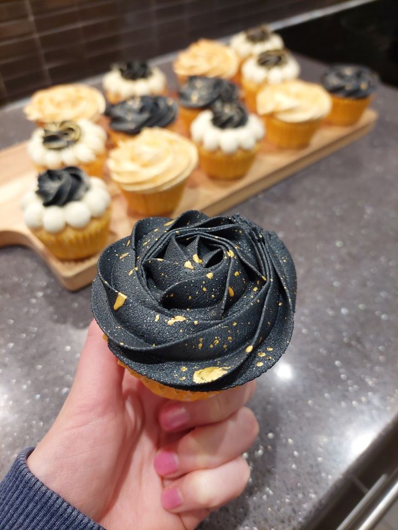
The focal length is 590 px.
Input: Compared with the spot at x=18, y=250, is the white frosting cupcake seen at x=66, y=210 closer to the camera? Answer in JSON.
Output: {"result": true}
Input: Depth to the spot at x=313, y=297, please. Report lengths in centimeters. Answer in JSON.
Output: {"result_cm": 49.7}
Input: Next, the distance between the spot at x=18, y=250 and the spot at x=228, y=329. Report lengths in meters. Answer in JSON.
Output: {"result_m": 0.276}
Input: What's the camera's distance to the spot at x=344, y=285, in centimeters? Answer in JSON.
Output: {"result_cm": 50.7}
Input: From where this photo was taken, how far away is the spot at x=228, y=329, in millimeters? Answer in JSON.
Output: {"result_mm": 322}
